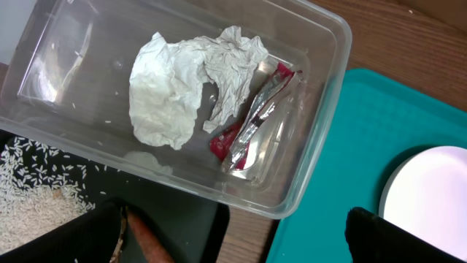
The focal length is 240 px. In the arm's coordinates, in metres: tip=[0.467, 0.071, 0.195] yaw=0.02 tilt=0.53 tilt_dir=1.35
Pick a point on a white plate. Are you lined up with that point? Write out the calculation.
White plate: pixel (424, 197)
Where the gripper would land: (210, 168)
Error right in the picture ≈ 0.298 m
Error up in the picture ≈ -0.042 m
Picture right, in the arm's axes = (cos(yaw), sin(yaw)) = (cos(0.02), sin(0.02)) = (1.000, 0.020)
Picture up, in the arm's axes = (-sin(yaw), cos(yaw)) = (-0.020, 1.000)
Move = error right × picture right + error up × picture up = 0.298 × (1.000, 0.020) + (-0.042) × (-0.020, 1.000) = (0.299, -0.036) m
Target = tip + move = (0.467, 0.071) + (0.299, -0.036) = (0.766, 0.035) m
Distance to move = √(0.299² + (-0.036)²) = 0.301 m
Lined up (within 0.02 m)? 0.301 ≥ 0.02, so no
